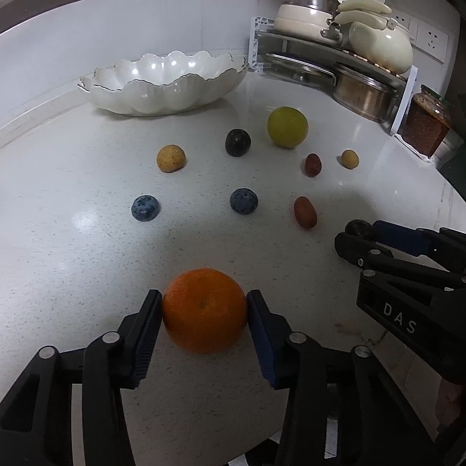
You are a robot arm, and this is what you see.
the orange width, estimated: 4 cm
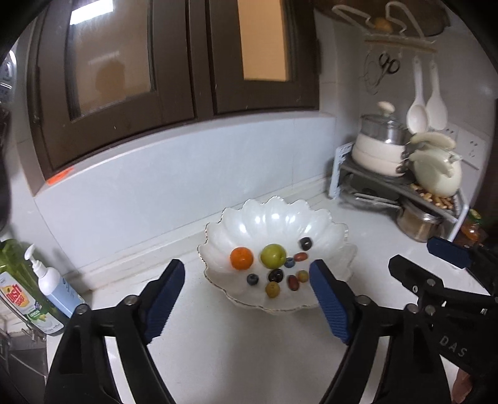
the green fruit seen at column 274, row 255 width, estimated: 5 cm
